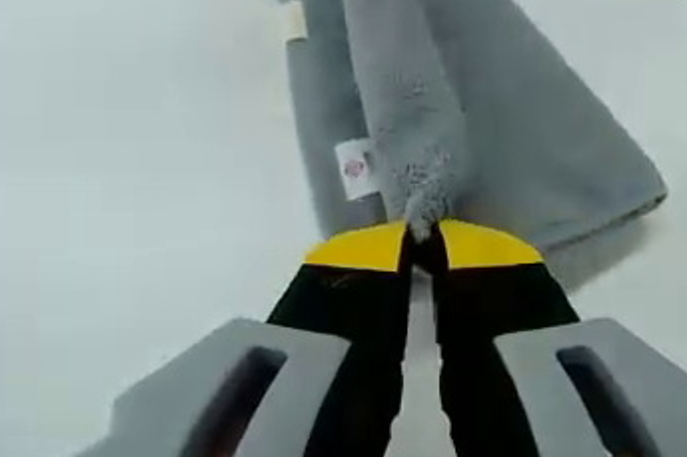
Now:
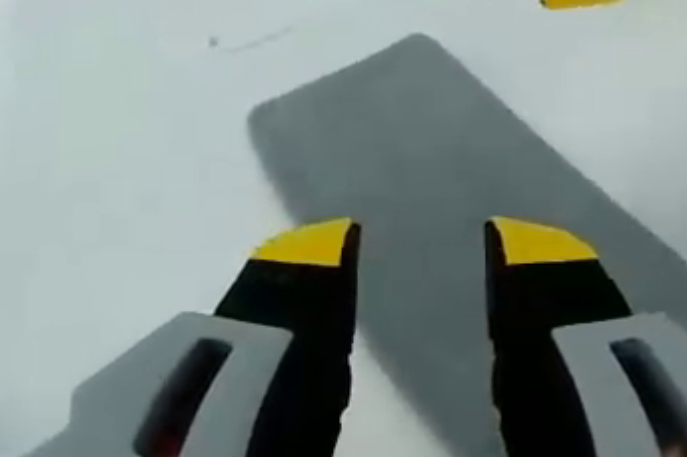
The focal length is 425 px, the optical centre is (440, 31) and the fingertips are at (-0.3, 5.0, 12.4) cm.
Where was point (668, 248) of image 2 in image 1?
[620, 127]
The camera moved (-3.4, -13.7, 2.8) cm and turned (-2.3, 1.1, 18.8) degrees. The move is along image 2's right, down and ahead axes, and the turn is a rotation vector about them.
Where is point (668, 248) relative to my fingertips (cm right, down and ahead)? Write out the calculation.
Same point in image 1: (620, 127)
Lens distortion: too large to triangulate
Depth ≈ 24.3 cm
Right of the camera ≈ 16.3 cm
Down from the camera ≈ 15.6 cm
Offset = (right, down, depth) - fingertips = (16.3, 15.6, 24.3) - (-0.3, 5.0, 12.4) = (16.6, 10.6, 11.9) cm
Is that point where the fingertips would close? no
